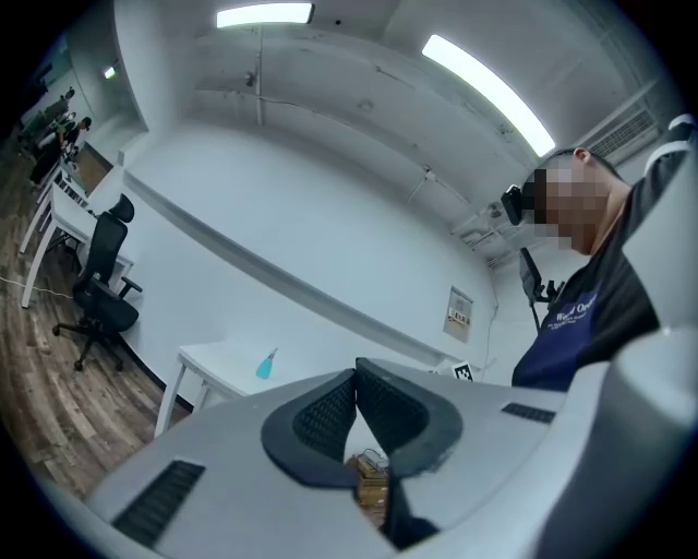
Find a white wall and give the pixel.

(326, 250)

